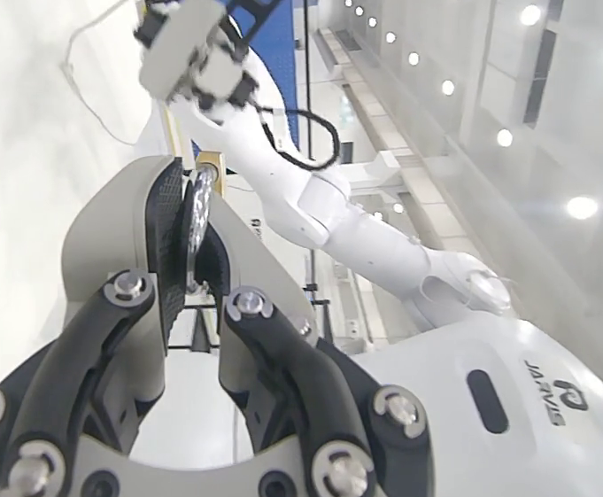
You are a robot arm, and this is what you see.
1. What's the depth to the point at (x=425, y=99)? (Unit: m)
It's 9.078 metres away.
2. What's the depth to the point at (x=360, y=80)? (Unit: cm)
It's about 882.5 centimetres away.
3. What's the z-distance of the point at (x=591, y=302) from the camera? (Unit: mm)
Its depth is about 7441 millimetres.
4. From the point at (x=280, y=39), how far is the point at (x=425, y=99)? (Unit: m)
They're about 6.943 metres apart.
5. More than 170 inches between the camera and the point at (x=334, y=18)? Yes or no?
Yes.
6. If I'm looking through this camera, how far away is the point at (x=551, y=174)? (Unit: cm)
748.2 centimetres, roughly.
